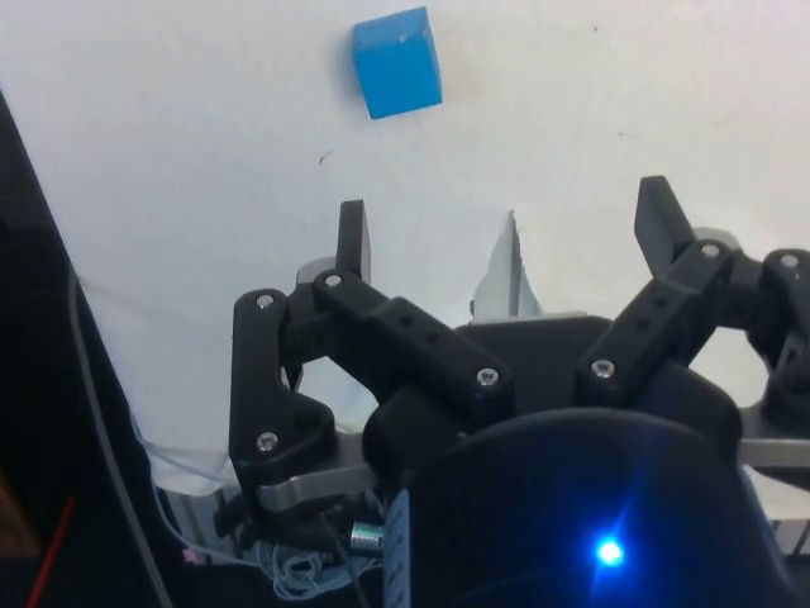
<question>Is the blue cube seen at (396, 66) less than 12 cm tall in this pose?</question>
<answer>yes</answer>
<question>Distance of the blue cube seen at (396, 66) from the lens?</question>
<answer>roughly 49.5 cm</answer>
